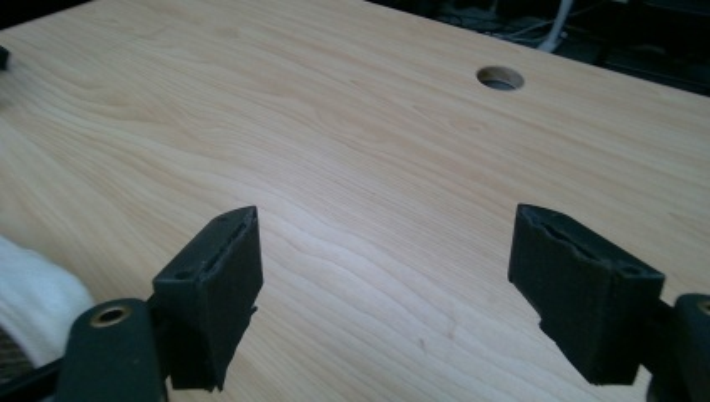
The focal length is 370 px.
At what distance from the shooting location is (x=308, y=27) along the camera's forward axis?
18.15 inches

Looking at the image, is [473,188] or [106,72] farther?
[106,72]

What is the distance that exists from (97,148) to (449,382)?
1.076 feet

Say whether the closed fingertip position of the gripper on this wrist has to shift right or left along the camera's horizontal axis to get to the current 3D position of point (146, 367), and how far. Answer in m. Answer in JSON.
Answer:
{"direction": "left", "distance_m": 0.038}

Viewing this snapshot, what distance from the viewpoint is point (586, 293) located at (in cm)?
6.9

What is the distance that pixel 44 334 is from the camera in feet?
0.349

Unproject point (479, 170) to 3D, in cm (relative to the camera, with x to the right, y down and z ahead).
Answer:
(10.1, -2.5, 29.4)

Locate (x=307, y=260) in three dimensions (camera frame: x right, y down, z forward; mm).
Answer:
(-31, 39, 238)

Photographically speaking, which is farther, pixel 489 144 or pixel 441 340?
pixel 489 144

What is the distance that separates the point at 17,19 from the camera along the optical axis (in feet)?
1.619

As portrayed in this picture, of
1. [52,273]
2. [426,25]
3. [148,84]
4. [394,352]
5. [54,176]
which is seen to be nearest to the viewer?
[52,273]

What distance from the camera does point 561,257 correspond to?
7.6 cm

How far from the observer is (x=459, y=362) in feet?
0.648

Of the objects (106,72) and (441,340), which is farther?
(106,72)

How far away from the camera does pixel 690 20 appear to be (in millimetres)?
1464

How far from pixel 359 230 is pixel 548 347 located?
132 millimetres

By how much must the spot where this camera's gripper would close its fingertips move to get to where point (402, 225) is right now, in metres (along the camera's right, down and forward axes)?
(0.025, 0.011, 0.144)

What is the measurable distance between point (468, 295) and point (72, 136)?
354mm

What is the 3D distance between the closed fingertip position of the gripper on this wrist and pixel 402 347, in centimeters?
11.8

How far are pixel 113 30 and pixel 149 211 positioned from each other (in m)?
0.333

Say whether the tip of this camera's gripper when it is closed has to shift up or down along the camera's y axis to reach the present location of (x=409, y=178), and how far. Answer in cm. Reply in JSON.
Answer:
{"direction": "up", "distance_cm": 2.4}

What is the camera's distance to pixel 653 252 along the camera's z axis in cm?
24.3

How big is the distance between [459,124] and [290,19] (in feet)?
0.936

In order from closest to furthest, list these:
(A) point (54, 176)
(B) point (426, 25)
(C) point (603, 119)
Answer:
(A) point (54, 176), (C) point (603, 119), (B) point (426, 25)

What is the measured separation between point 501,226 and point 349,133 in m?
0.149

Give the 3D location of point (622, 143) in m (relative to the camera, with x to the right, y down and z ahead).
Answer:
(0.234, -0.050, 0.316)

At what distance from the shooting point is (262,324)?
8.22 inches
